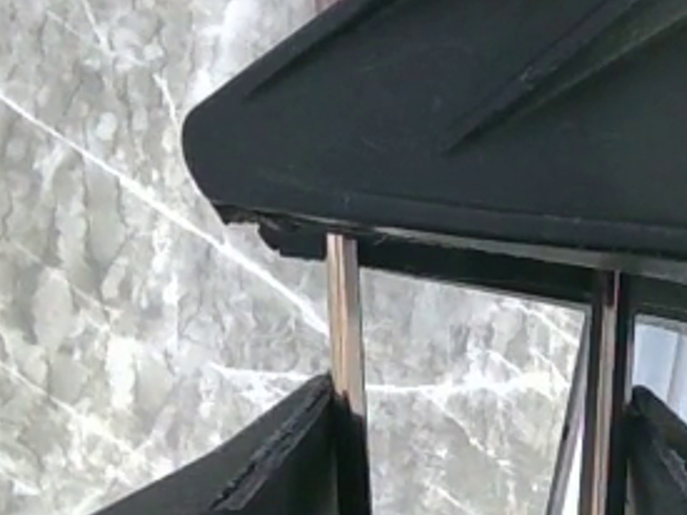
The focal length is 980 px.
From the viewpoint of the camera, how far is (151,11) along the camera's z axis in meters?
0.382

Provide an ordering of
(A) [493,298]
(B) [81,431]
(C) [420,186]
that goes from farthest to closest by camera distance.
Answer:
1. (A) [493,298]
2. (B) [81,431]
3. (C) [420,186]

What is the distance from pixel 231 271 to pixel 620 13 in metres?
0.286

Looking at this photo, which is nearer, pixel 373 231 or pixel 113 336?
pixel 373 231

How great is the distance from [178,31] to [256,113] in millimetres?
270

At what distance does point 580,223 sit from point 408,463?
0.975 feet

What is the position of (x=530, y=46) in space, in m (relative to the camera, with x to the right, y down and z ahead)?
(0.022, -0.025, 0.116)

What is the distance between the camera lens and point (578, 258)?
4.38 inches

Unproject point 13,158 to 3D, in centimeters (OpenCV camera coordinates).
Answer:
(-11.3, -3.4, 36.6)

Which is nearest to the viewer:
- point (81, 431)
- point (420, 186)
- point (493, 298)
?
point (420, 186)

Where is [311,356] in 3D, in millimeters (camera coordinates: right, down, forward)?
(-12, 38, 386)

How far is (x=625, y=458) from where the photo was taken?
0.123 meters

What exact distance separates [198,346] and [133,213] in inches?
2.10

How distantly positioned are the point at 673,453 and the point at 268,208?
5.7 cm

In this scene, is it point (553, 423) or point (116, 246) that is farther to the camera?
point (553, 423)

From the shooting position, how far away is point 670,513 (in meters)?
0.094

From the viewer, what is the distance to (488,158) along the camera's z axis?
0.115m

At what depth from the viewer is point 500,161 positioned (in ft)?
0.377

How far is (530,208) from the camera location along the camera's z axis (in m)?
0.112

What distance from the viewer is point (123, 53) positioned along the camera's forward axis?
379mm

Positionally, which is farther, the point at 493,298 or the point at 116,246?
the point at 493,298

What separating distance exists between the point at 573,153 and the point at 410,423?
0.292 metres

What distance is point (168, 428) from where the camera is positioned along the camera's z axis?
371mm
